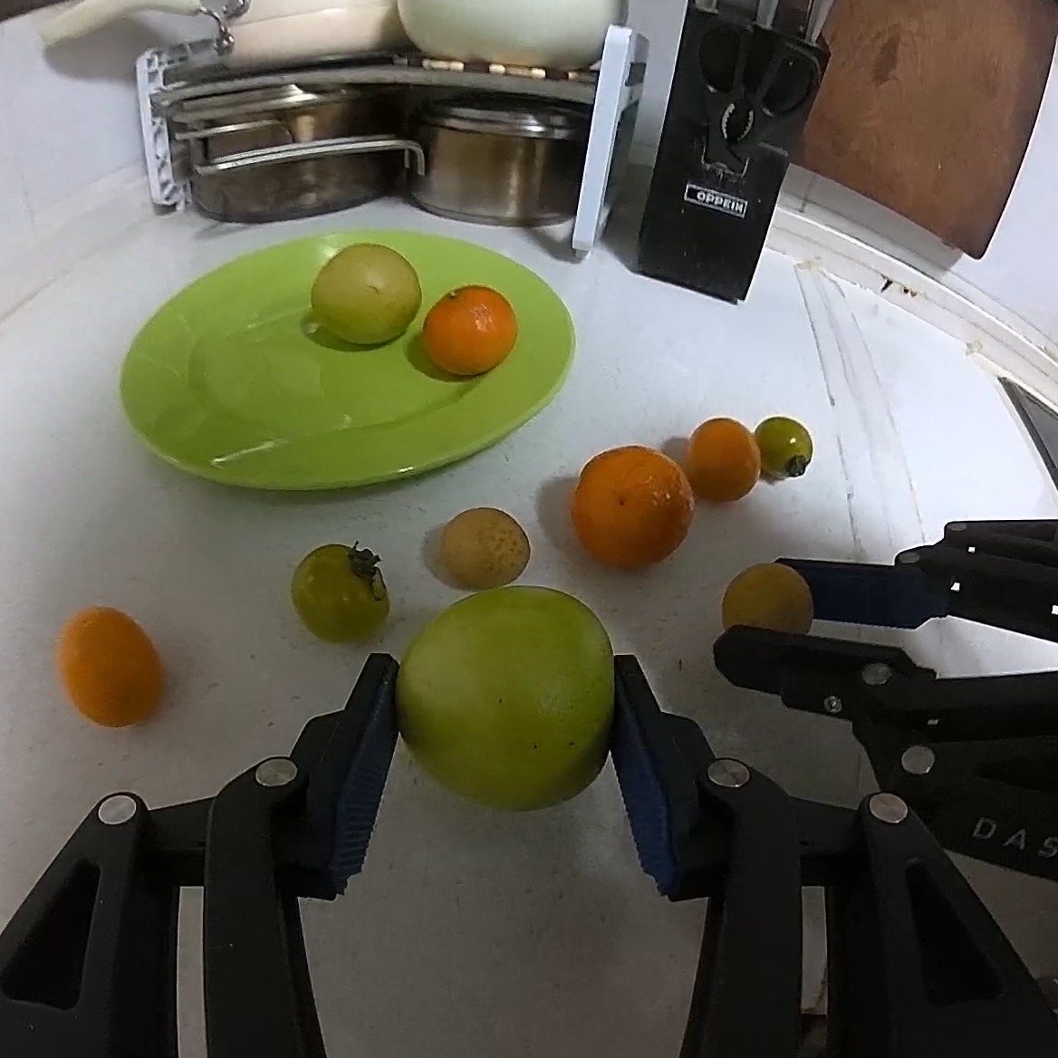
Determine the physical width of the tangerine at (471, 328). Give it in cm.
4.3 cm
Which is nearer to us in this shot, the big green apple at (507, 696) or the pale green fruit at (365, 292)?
The big green apple
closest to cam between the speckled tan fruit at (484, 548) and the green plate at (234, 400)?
The speckled tan fruit
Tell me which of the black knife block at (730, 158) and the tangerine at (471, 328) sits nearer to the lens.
The tangerine
